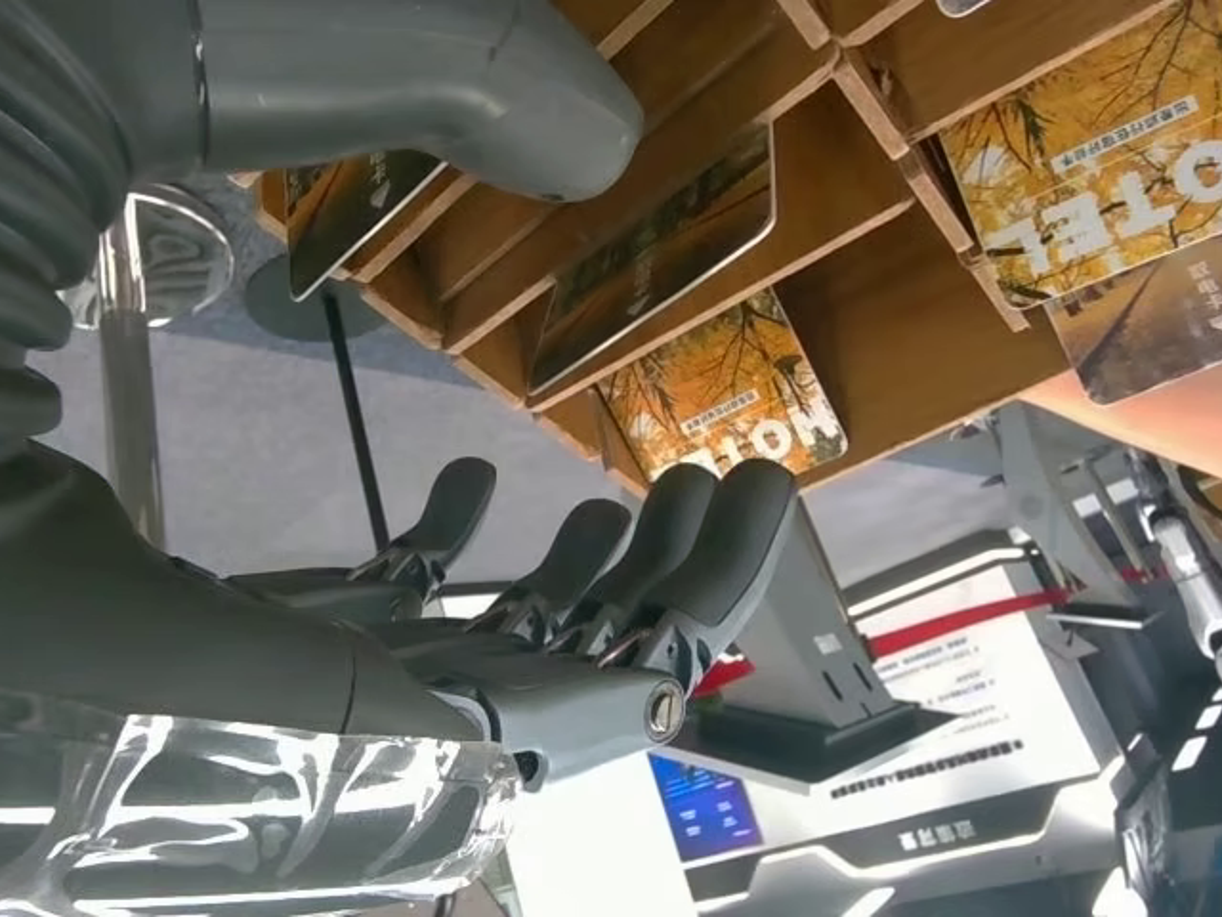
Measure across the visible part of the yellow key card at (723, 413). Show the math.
True size ≈ 5.0 cm
Edge pixels: (636, 460), (812, 367)
Size in pixels = √((812 - 636)² + (460 - 367)²) = 199 px
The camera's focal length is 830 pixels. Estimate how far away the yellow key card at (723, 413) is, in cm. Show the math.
Depth = focal length · true size / size in pixels = 830 · 5.0 / 199 = 20.9 cm
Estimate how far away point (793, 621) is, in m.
1.276
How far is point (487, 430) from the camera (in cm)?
204.4
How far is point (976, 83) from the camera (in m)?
0.135
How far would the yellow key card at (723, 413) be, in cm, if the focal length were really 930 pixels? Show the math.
Depth = focal length · true size / size in pixels = 930 · 5.0 / 199 = 23.4 cm
